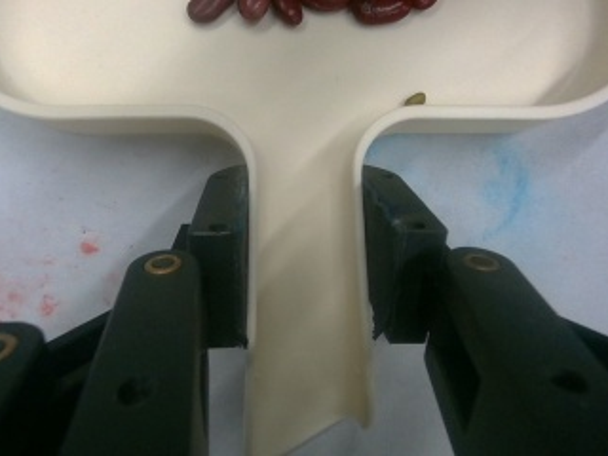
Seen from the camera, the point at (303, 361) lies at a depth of 3.8in.
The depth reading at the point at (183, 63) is 4.3in.
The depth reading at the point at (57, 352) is 2.4in.
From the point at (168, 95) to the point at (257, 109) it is 0.9in.
